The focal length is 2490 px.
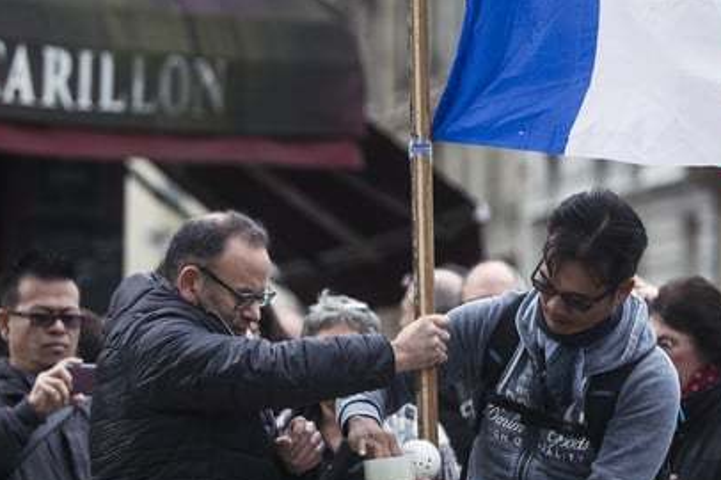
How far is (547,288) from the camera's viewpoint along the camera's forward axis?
6.72 meters

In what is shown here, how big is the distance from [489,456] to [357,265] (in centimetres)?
1175

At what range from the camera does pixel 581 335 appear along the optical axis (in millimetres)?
6808

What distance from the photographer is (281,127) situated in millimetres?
16949

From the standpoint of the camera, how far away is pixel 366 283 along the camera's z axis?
19.0 meters

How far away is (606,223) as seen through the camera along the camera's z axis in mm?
6669

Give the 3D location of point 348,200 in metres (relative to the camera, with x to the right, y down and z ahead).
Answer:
(-0.09, -0.30, 18.48)

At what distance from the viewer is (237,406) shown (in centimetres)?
653

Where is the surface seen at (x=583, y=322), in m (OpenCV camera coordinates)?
(0.60, 0.22, 6.76)

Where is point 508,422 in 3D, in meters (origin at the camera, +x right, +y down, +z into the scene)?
(0.41, 0.50, 6.89)

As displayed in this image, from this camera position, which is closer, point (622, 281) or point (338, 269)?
point (622, 281)

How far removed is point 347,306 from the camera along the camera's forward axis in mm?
9134

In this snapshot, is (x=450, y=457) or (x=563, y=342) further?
(x=450, y=457)

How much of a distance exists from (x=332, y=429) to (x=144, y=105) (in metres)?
7.94

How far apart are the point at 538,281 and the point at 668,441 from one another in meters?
0.56

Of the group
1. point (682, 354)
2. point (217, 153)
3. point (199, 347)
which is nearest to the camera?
point (199, 347)

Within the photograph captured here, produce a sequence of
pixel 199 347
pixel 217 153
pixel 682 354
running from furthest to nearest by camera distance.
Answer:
1. pixel 217 153
2. pixel 682 354
3. pixel 199 347

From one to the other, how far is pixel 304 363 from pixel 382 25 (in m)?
47.1

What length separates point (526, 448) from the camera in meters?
6.85

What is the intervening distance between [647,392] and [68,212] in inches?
434

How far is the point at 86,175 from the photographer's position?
17.5 metres

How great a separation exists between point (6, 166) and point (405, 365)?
11.3m

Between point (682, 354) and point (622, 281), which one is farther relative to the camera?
point (682, 354)
